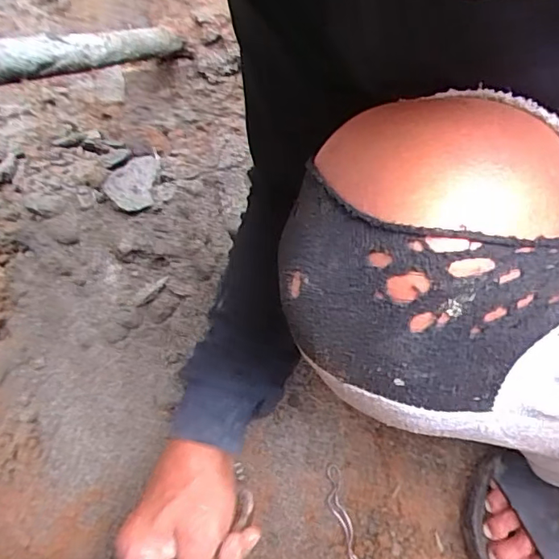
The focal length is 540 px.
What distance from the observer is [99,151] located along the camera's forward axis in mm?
606

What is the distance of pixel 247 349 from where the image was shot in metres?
0.413

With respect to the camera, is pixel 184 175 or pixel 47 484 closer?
pixel 47 484

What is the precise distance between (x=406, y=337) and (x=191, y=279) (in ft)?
1.352

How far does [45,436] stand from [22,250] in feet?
0.607

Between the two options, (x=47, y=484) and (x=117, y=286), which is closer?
(x=47, y=484)

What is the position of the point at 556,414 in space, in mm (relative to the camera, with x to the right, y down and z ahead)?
(97, 47, 191)

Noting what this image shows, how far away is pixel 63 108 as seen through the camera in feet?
2.026

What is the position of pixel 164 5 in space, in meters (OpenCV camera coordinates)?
(-0.131, -0.313, 0.622)

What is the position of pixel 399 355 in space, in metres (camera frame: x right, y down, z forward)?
(0.038, 0.024, 0.174)

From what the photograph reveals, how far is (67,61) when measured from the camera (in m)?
0.392

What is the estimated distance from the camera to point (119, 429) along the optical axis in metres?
0.526

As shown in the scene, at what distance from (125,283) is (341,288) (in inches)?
16.71

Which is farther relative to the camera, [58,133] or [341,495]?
[58,133]

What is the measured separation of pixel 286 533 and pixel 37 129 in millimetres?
491

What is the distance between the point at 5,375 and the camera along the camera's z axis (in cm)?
52.4

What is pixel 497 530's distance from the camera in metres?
0.461

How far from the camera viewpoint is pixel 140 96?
2.096ft

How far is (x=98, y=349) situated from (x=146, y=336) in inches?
1.88

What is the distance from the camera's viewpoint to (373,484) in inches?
19.42

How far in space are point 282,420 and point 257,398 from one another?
0.360 feet
